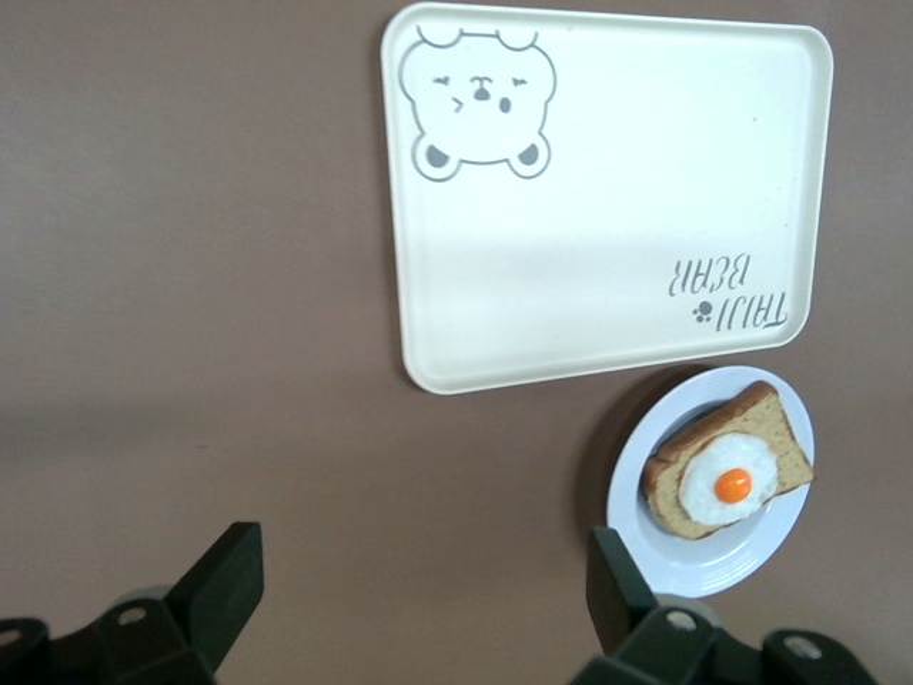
Tell me the distance from the camera to the plate at <607, 177>.
(A) 238 cm
(B) 43 cm
(C) 76 cm
(D) 134 cm

(B) 43 cm

Give me the width of the egg slice at <731, 477>, please.
(A) 27 cm
(B) 48 cm
(C) 16 cm
(D) 9 cm

(D) 9 cm

What distance separates the egg slice at <731, 477> from the camera?
(A) 32 cm
(B) 47 cm

(B) 47 cm

